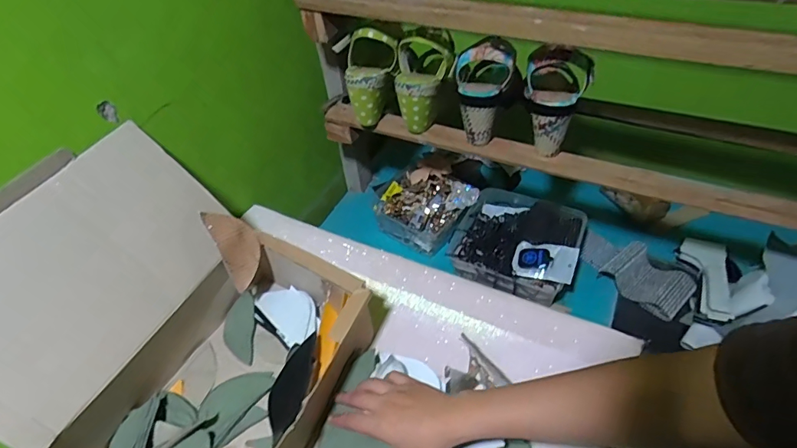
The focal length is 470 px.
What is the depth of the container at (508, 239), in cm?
81.4
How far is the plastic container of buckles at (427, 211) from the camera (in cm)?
90.0
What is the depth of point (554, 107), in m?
0.593
